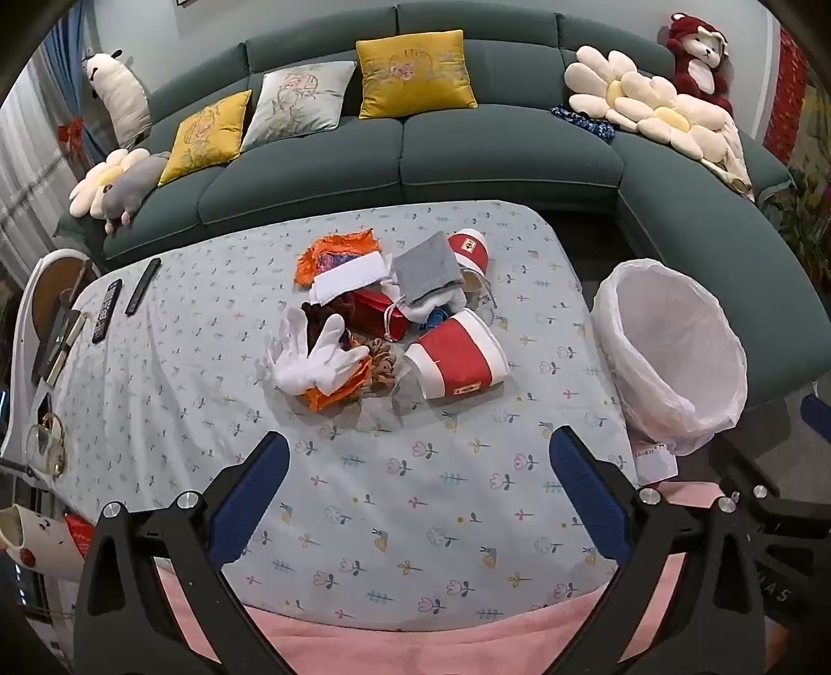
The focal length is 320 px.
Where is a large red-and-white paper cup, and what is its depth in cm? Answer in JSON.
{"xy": [457, 358], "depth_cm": 30.3}
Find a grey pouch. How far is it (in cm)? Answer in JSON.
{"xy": [426, 267], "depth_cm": 36.2}
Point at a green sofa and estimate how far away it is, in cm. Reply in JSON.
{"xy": [415, 151], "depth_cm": 80.4}
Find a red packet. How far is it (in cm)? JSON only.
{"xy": [382, 308], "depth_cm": 35.8}
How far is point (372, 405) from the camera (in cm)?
32.4
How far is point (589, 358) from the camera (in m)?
0.328
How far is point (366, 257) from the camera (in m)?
0.367
